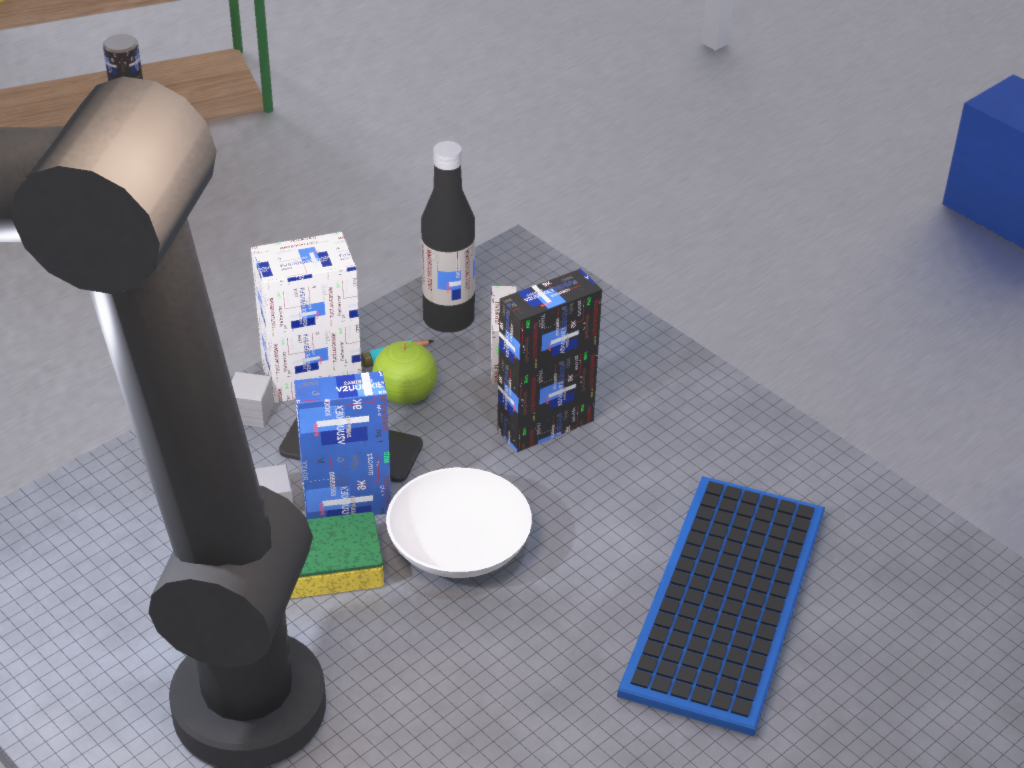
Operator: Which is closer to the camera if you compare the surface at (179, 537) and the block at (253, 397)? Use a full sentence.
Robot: The nearer to the camera, of the surface at (179, 537) and the block at (253, 397), is the surface at (179, 537).
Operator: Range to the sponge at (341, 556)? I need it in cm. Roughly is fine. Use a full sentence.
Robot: Seen from the camera, the sponge at (341, 556) lies at a depth of 171 centimetres.
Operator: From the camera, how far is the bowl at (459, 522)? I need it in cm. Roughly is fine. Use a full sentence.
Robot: The distance from the camera to the bowl at (459, 522) comes out to 180 centimetres.
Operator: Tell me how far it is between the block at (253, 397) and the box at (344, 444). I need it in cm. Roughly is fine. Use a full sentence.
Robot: The 3D distance between the block at (253, 397) and the box at (344, 444) comes to 19 centimetres.
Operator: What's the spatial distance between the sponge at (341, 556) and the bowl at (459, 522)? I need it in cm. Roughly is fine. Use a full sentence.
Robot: The vector from the sponge at (341, 556) to the bowl at (459, 522) has a length of 14 centimetres.
